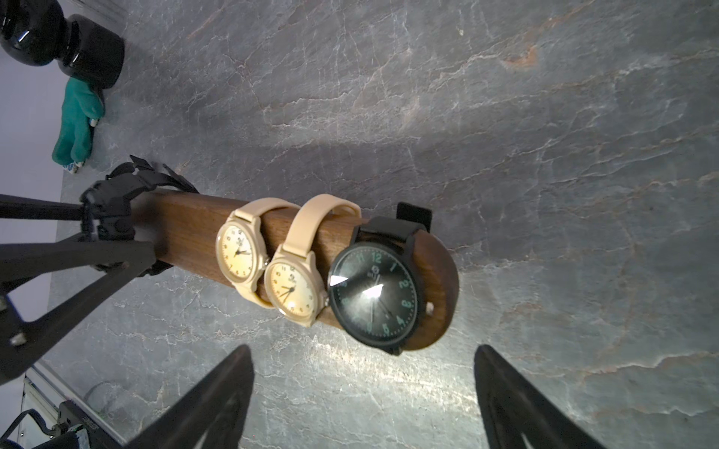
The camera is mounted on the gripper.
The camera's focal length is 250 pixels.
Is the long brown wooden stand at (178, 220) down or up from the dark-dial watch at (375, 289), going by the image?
Up.
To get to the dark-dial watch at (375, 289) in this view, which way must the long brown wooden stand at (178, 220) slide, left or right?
Right.
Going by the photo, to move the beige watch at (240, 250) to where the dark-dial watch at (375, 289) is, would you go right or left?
Right.
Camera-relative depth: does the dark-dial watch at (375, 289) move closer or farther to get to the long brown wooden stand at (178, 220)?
Farther.
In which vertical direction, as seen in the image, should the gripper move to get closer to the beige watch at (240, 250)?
Up.
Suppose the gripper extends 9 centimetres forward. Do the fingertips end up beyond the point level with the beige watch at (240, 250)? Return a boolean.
True
